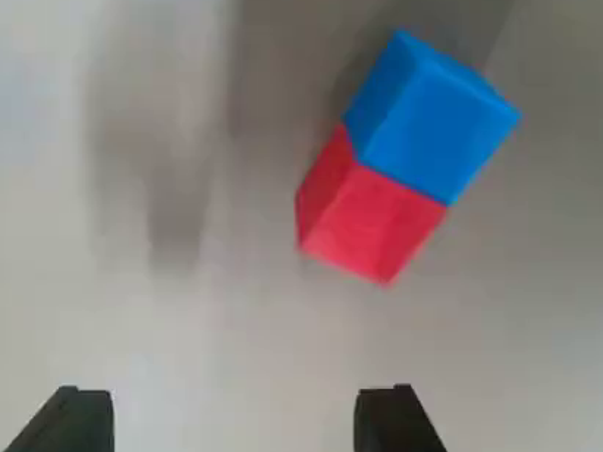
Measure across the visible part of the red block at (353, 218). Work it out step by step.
Physical size ~ 3.3 cm
Endpoints: (321, 259), (386, 178)
Size in pixels = sqrt((386 - 321)**2 + (259 - 178)**2) = 104 px
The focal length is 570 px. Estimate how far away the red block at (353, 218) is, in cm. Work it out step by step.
Distance = focal length * physical size / size in pixels = 570 * 3.3 / 104 = 18.1 cm
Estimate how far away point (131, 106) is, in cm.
19.2
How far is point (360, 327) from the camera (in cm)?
24.1
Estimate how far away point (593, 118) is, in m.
0.197
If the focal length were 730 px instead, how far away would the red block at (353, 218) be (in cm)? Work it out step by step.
Distance = focal length * physical size / size in pixels = 730 * 3.3 / 104 = 23.2 cm
